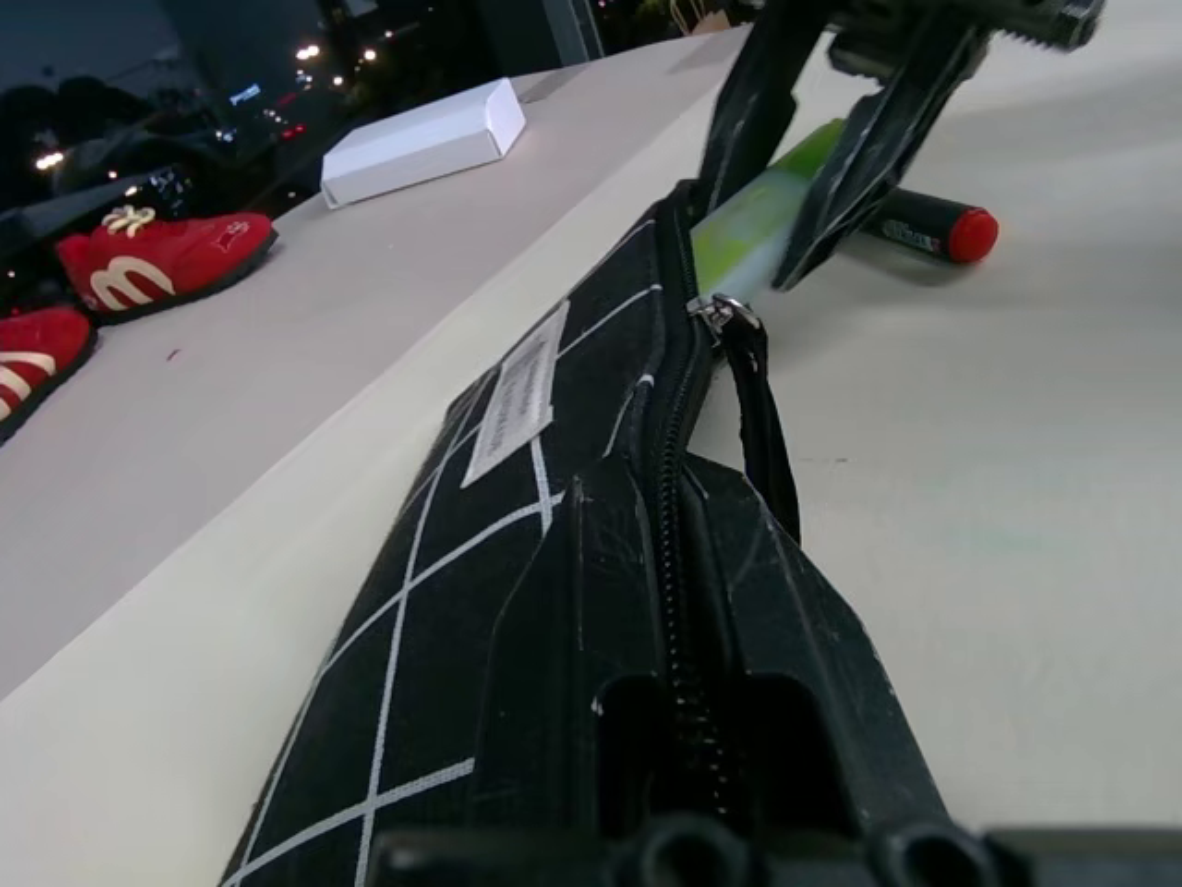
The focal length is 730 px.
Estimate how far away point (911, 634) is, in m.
0.15
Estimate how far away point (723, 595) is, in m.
0.07
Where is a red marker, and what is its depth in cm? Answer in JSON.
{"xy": [953, 231], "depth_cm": 23.8}
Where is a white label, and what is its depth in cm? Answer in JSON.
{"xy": [519, 411], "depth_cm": 16.8}
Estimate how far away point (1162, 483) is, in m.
0.16
